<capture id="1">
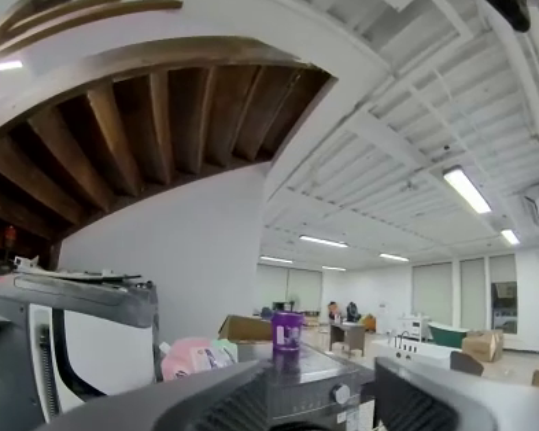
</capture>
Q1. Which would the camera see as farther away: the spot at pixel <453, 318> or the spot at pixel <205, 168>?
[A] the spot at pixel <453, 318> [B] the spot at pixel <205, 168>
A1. [A]

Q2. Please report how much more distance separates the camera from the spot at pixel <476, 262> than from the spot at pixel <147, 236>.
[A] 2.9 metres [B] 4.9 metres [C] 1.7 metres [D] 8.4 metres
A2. [C]

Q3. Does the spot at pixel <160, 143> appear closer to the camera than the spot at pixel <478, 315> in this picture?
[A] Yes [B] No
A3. [A]

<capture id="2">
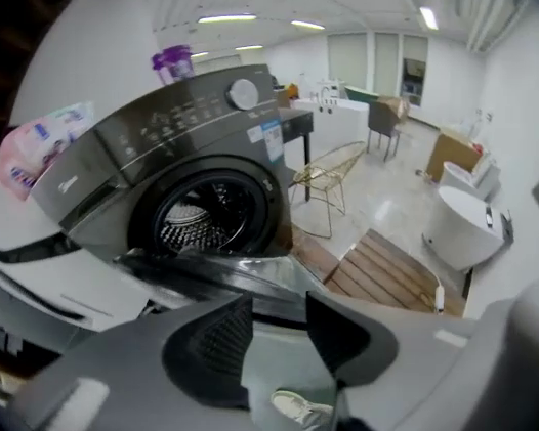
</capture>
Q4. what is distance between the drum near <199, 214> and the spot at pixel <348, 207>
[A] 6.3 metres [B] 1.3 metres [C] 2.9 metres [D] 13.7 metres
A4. [B]

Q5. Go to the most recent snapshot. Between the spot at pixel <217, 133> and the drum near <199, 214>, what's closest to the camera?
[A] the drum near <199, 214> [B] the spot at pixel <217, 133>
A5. [B]

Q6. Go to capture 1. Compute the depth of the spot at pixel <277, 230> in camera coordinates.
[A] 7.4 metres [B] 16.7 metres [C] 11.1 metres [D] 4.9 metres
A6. [D]

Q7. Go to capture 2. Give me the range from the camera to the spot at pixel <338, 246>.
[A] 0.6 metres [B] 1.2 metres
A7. [B]

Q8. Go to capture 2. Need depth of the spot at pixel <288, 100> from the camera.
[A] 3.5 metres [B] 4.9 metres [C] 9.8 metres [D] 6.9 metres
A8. [A]

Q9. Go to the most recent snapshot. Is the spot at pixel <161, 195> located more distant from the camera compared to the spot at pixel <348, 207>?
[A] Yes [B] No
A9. [B]

